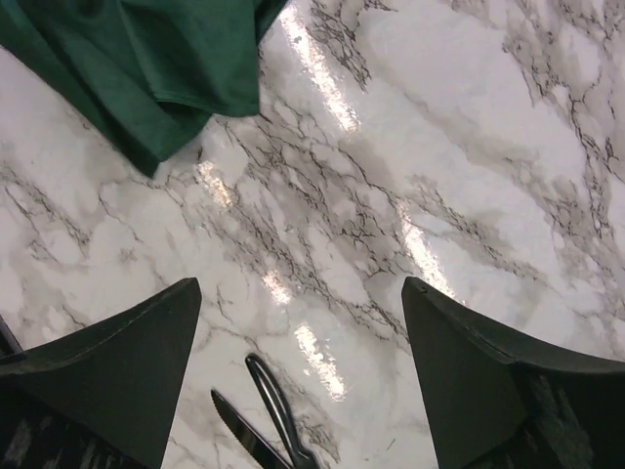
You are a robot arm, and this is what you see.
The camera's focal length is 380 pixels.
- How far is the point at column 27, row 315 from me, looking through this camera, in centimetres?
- 34.2cm
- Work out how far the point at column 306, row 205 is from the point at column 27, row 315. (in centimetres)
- 27.4cm
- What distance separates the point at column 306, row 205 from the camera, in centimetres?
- 29.8cm
